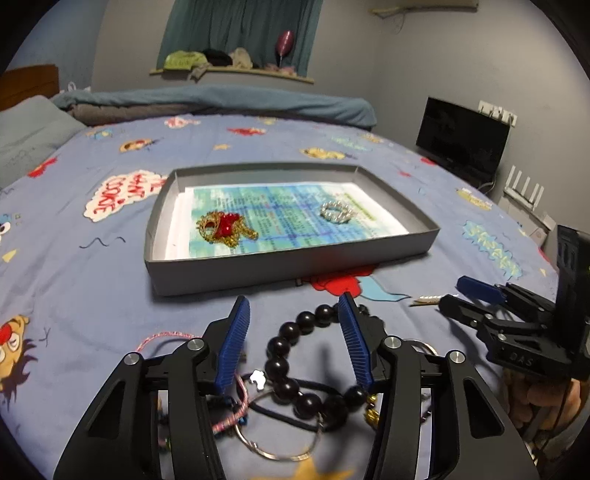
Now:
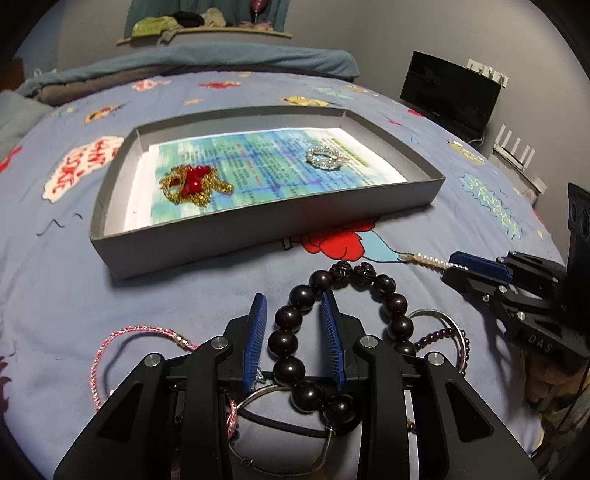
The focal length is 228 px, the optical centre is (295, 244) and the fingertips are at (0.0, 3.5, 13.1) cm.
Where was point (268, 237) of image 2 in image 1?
[284, 276]
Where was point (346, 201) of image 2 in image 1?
[351, 250]
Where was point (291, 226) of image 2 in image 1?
[303, 269]
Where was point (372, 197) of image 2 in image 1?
[373, 248]
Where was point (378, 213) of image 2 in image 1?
[378, 261]
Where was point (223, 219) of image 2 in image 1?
[249, 259]
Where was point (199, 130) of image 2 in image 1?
[229, 179]
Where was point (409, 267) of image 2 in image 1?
[400, 305]
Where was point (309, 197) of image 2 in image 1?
[320, 247]
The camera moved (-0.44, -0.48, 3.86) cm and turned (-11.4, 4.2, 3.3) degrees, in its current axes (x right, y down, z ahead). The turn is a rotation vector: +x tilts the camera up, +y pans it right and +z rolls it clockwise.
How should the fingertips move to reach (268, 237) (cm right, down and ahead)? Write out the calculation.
Match in image 1: (284, 276)
Lens distortion: small
Corrected for the turn = (284, 276) rotated by (11.4, -4.2, -3.3) degrees = (268, 232)
Parallax in y = 232 - 237 = -5 px, too small to triangulate
Depth ≈ 13.9 cm
Right of the camera = (x - centre x) · depth / focal length = (268 - 295) · 13.9 / 228 = -1.6 cm
Down from the camera = (y - centre y) · depth / focal length = (237 - 244) · 13.9 / 228 = -0.4 cm
Offset = (right, down, depth) - fingertips = (-1.6, -0.4, 13.9) - (0.0, 3.5, 13.1) = (-1.6, -3.9, 0.8) cm
Would closing now pinch that exact spot? no
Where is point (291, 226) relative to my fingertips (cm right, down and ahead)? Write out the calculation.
Match in image 1: (303, 269)
Lens distortion: small
Corrected for the turn = (303, 269) rotated by (11.4, -4.2, -3.3) degrees = (286, 223)
Parallax in x = 286 - 291 = -5 px, too small to triangulate
Depth ≈ 14.0 cm
Right of the camera = (x - centre x) · depth / focal length = (291 - 295) · 14.0 / 228 = -0.2 cm
Down from the camera = (y - centre y) · depth / focal length = (226 - 244) · 14.0 / 228 = -1.1 cm
Offset = (right, down, depth) - fingertips = (-0.2, -1.1, 14.0) - (0.0, 3.5, 13.1) = (-0.2, -4.6, 0.9) cm
Would closing now pinch that exact spot? no
